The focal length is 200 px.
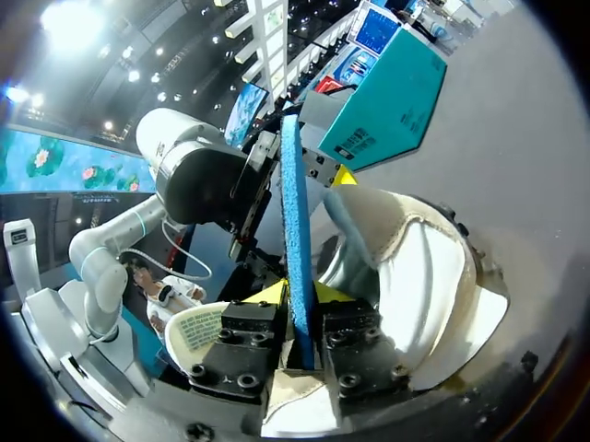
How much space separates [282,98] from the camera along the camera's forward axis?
6.343 metres

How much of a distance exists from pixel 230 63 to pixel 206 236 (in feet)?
18.233

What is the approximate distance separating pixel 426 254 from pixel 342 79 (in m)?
7.495

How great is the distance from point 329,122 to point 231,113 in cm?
641.8

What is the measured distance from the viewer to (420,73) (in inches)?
10.27

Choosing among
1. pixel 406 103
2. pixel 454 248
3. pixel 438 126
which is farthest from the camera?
pixel 406 103

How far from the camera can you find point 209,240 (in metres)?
2.543

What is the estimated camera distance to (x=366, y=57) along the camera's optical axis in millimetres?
4970

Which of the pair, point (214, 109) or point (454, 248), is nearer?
point (454, 248)

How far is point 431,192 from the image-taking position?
0.191m

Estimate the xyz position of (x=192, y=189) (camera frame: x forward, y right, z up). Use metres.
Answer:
(0.133, -0.082, 0.018)

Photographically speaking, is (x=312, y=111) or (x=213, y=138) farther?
(x=312, y=111)

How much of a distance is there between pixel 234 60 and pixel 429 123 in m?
6.836

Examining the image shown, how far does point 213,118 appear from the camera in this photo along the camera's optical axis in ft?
18.526

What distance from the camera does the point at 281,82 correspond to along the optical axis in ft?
20.000

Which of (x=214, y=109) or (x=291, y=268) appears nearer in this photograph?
(x=291, y=268)

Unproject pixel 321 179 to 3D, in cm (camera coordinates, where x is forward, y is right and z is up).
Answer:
(14.5, 1.6, 2.5)

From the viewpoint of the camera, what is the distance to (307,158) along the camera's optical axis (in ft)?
0.497

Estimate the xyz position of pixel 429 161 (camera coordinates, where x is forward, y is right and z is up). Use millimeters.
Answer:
(226, 183, 72)

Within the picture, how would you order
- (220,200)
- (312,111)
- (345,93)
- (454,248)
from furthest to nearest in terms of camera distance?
(345,93) → (312,111) → (220,200) → (454,248)

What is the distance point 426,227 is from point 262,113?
714.6 cm

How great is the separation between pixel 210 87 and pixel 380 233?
6689 mm

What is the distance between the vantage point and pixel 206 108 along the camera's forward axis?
5.129 metres
